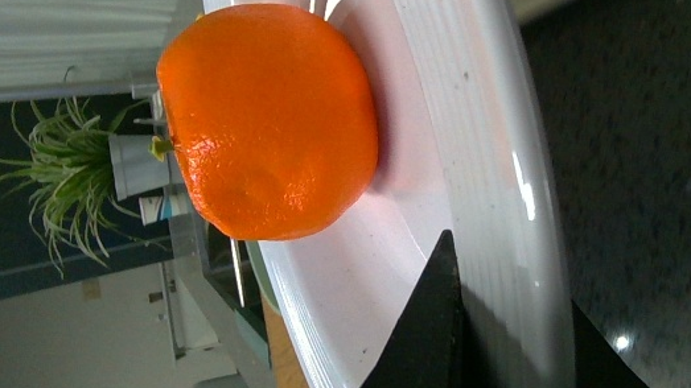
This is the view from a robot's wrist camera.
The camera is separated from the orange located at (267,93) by 13.5 centimeters.
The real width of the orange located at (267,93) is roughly 5.4 centimeters.
